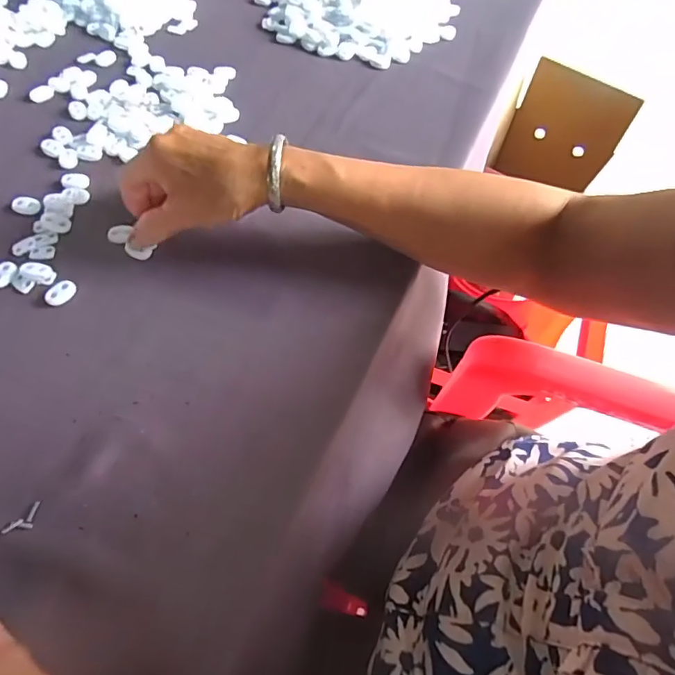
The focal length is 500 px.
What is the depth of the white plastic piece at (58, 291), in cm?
37.2
